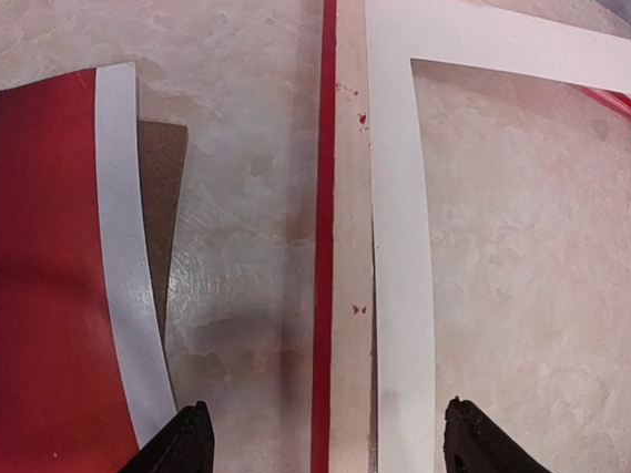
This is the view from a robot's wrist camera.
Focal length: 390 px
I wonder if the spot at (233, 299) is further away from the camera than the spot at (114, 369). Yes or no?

yes

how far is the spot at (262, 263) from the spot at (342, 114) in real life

6.6 centimetres

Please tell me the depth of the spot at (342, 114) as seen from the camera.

15.1 centimetres

